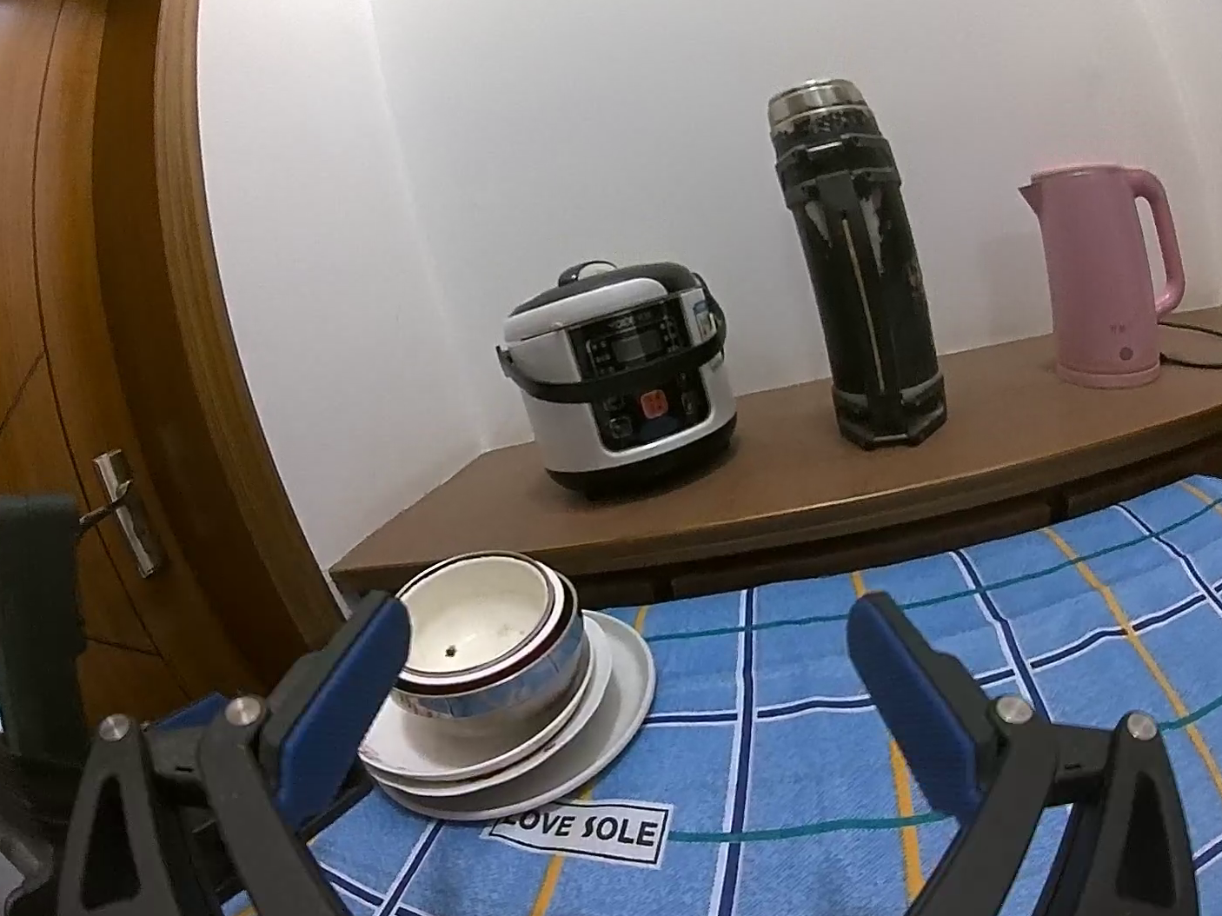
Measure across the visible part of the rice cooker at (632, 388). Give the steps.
True size ≈ 21.9 cm
Edges: (578, 263), (670, 474)
Apparent size = √((670 - 578)² + (474 - 263)²) = 230 px
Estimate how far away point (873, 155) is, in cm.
36.3
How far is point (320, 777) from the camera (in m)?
0.065
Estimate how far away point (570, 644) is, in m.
0.268
